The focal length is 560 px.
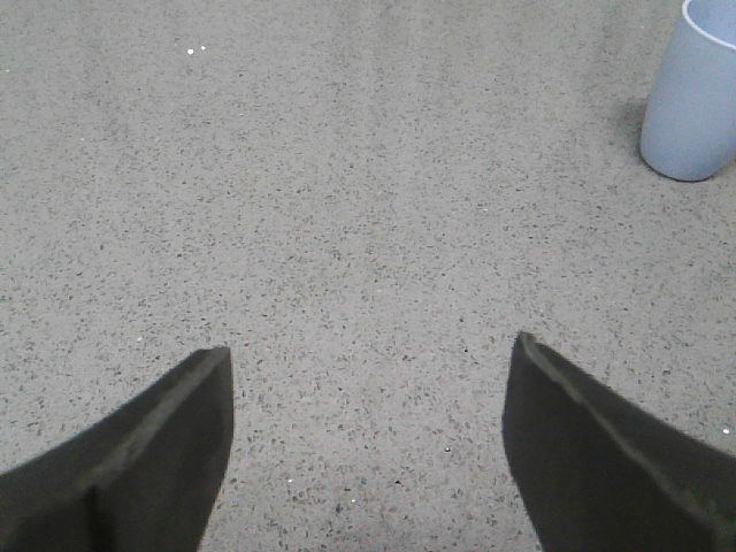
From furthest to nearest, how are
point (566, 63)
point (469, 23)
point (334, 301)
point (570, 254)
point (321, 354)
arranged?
point (469, 23) → point (566, 63) → point (570, 254) → point (334, 301) → point (321, 354)

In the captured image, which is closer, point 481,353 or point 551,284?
point 481,353

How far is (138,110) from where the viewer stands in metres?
0.439

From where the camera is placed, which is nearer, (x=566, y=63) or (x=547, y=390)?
(x=547, y=390)

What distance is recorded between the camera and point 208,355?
10.7cm

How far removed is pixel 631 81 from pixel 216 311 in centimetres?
38.3

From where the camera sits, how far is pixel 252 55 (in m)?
0.492

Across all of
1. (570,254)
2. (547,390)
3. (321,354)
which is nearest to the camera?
(547,390)

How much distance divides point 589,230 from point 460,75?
187mm

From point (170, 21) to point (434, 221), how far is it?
0.339m

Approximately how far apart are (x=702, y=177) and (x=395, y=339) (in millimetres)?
249

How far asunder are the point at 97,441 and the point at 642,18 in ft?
1.976

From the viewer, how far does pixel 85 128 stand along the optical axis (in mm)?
424

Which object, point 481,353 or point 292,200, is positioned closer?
point 481,353

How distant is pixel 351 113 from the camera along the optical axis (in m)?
0.442

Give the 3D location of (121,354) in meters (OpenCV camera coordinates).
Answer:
(-0.132, 0.055, 0.302)

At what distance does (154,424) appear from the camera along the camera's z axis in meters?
0.082

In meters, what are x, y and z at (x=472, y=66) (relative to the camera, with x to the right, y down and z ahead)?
(0.088, -0.158, 0.486)

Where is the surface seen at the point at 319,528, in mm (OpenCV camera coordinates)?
(-22, 121, 248)

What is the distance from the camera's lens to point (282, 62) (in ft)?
1.594

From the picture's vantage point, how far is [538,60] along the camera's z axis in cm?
49.2

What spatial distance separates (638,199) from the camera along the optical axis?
0.382 m

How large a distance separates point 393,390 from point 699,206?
247 millimetres
